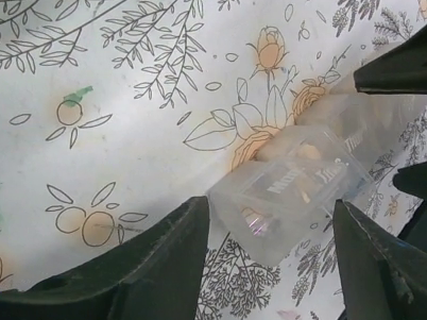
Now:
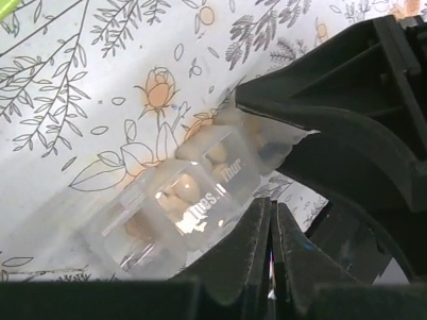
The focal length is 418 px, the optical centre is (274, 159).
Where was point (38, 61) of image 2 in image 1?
[160, 7]
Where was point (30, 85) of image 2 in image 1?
[152, 31]
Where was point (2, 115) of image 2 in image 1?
[126, 59]
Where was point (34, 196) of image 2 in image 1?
[151, 148]
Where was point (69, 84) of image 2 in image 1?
[187, 34]
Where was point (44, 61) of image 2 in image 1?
[165, 8]
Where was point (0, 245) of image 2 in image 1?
[118, 197]
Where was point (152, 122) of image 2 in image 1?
[262, 84]
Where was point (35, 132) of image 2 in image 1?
[154, 81]
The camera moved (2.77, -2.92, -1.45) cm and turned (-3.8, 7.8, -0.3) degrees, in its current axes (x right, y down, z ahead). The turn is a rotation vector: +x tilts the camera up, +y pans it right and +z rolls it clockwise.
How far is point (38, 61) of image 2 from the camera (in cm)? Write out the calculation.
Same point in image 1: (160, 7)
Lens distortion: small
Corrected for the turn = (160, 7) rotated by (3.8, -7.8, 0.3) degrees = (93, -35)
Parallax in y = -35 − 61 = -96 px
Pixels from centre = -35 − 159 = -194 px
Depth = (focal length × move down − pixels from centre × move ahead) ÷ parallax = (418 × (-2.92) − (-194) × (-1.45)) ÷ (-96) = (-1220.56 − 281.3) ÷ (-96) = -1501.86 ÷ (-96) = 15.6 cm
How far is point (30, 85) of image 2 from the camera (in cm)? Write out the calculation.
Same point in image 1: (152, 31)
Lens distortion: small
Corrected for the turn = (152, 31) rotated by (3.8, -7.8, 0.3) degrees = (84, -8)
Parallax in y = -8 − 85 = -93 px
Pixels from centre = -8 − 159 = -167 px
Depth = (focal length × move down − pixels from centre × move ahead) ÷ parallax = (418 × (-2.92) − (-167) × (-1.45)) ÷ (-93) = (-1220.56 − 242.15) ÷ (-93) = -1462.71 ÷ (-93) = 15.7 cm
